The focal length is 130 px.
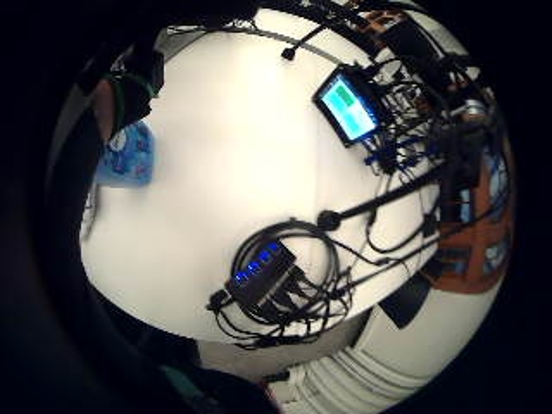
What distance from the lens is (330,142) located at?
8.60 inches

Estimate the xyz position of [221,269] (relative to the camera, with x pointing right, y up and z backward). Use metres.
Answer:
(-0.079, -0.096, -0.154)

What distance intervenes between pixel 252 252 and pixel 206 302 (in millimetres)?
113

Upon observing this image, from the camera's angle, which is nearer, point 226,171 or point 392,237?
point 226,171

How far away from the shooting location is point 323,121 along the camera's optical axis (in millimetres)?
221

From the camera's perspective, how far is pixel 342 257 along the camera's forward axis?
208 millimetres

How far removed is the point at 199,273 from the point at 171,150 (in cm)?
18.5

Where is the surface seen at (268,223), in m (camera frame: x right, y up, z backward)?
(-0.016, -0.033, -0.176)

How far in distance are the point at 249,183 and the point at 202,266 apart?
133 millimetres

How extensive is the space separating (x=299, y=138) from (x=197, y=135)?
0.16 m

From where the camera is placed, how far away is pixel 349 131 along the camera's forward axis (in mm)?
200

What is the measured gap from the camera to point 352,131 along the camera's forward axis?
0.20 meters

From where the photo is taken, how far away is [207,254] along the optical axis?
0.15m

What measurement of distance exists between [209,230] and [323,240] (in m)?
0.16

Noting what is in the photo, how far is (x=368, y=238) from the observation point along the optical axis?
0.21 m

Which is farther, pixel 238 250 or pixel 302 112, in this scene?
pixel 302 112

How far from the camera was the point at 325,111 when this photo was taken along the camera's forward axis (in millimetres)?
211

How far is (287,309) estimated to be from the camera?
169mm

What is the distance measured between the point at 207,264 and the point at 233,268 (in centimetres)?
3.9

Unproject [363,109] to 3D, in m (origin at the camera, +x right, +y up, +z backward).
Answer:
(0.129, 0.140, -0.153)

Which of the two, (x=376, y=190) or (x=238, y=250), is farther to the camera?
(x=376, y=190)
